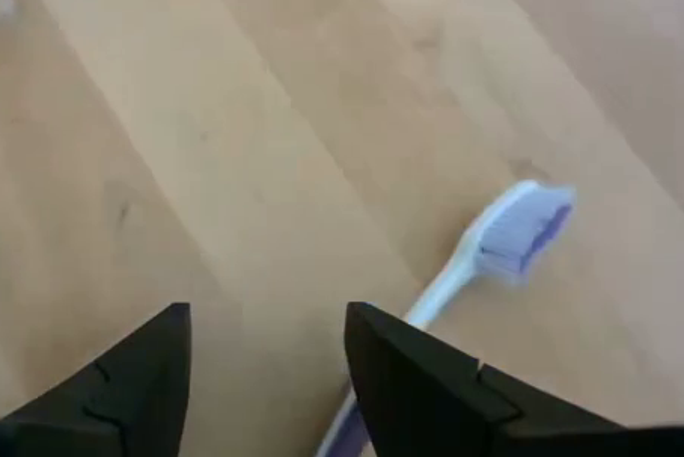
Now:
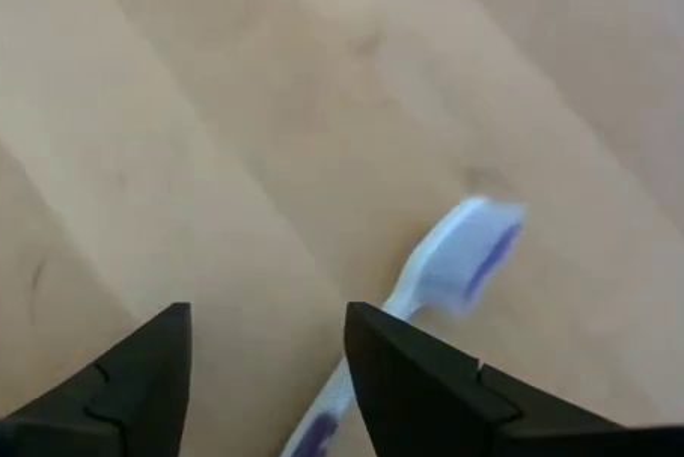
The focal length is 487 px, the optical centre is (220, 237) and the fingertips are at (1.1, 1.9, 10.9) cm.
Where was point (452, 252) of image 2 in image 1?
[507, 227]
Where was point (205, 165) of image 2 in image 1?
[281, 133]
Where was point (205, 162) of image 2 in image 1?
[281, 130]
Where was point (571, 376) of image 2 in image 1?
[604, 353]
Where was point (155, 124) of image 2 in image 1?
[238, 91]
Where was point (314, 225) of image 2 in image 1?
[377, 196]
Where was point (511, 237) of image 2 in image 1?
[562, 217]
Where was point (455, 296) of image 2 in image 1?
[509, 268]
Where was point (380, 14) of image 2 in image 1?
[441, 17]
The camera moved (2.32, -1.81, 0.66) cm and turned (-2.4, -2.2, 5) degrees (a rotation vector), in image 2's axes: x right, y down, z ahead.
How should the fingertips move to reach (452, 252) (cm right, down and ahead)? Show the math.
Same point in image 1: (507, 227)
Lens distortion: small
Corrected for the turn = (507, 227) rotated by (2.4, 2.2, -5) degrees = (531, 180)
Disparity in x = 531 - 452 = 79 px
Pixels from centre = 531 - 220 = 311 px
Depth = (focal length · move right - pixels from centre · move ahead) / disparity = (487 · 2.32 - 311 · 0.66) / 79 = (1129.84 - 205.26) / 79 = 924.58 / 79 = 11.7 cm
Right of the camera = (x - centre x) · depth / focal length = (452 - 220) · 11.7 / 487 = 5.6 cm
Down from the camera = (y - centre y) · depth / focal length = (252 - 237) · 11.7 / 487 = 0.4 cm
From the fingertips = (right, down, depth) - fingertips = (5.6, 0.4, 11.7) - (1.1, 1.9, 10.9) = (4.5, -1.5, 0.8) cm
Would the fingertips close on that exact spot? maybe
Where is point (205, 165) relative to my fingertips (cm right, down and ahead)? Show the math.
Same point in image 1: (281, 133)
Lens distortion: small
Corrected for the turn = (281, 133) rotated by (2.4, 2.2, -5) degrees = (290, 105)
Disparity in x = 290 - 205 = 85 px
Pixels from centre = 290 - 220 = 70 px
Depth = (focal length · move right - pixels from centre · move ahead) / disparity = (487 · 2.32 - 70 · 0.66) / 85 = (1129.84 - 46.2) / 85 = 1083.64 / 85 = 12.7 cm
Right of the camera = (x - centre x) · depth / focal length = (205 - 220) · 12.7 / 487 = -0.4 cm
Down from the camera = (y - centre y) · depth / focal length = (165 - 237) · 12.7 / 487 = -1.9 cm
From the fingertips = (right, down, depth) - fingertips = (-0.4, -1.9, 12.7) - (1.1, 1.9, 10.9) = (-1.5, -3.8, 1.8) cm
Would the fingertips close on that exact spot? no
